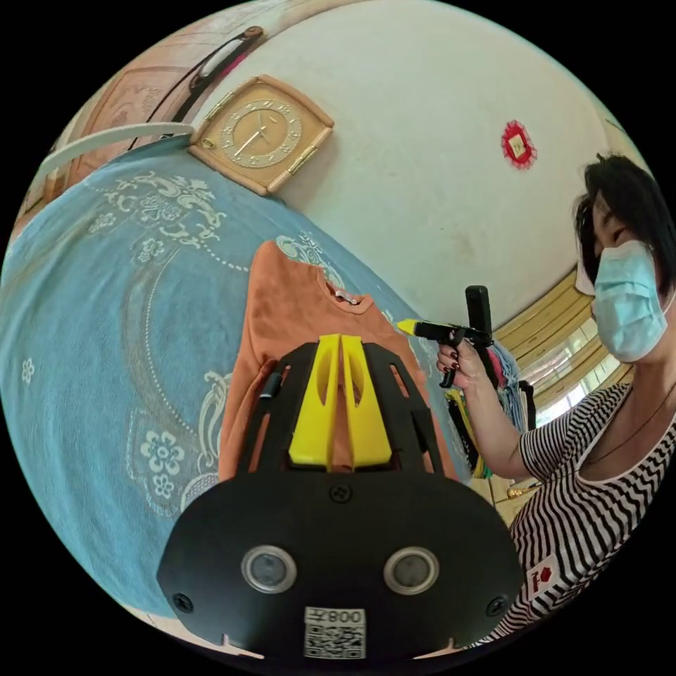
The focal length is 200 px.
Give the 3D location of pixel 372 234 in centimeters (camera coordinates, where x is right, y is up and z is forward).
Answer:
(14.5, 52.3, 85.0)

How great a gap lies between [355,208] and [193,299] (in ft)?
2.577

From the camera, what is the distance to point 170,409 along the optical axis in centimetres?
15.1

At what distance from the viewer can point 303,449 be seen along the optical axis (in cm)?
6.4

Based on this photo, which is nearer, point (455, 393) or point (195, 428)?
point (195, 428)

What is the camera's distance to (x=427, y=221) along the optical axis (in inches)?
31.44

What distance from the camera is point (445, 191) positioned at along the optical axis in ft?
2.197

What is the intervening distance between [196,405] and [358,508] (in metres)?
0.207

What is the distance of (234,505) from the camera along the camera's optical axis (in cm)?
4.1

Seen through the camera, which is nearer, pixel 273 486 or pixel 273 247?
pixel 273 486

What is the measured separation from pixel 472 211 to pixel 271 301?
3.521 ft

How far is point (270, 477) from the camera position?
0.164ft

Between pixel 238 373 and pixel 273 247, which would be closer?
pixel 238 373

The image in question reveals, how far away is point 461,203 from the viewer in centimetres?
70.8

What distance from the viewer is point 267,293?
0.311 metres

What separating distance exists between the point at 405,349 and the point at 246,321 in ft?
1.773

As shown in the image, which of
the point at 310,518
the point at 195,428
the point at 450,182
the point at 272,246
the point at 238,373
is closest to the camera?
the point at 310,518

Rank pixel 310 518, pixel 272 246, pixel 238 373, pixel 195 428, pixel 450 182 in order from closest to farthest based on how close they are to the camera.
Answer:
1. pixel 310 518
2. pixel 195 428
3. pixel 238 373
4. pixel 272 246
5. pixel 450 182

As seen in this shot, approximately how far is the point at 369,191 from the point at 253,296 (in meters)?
0.740

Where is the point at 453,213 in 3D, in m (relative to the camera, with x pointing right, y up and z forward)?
(0.553, 0.644, 0.756)

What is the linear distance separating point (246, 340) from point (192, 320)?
0.256 feet

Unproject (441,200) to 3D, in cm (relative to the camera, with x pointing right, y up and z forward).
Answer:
(46.5, 67.2, 70.9)

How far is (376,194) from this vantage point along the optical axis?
0.696 meters
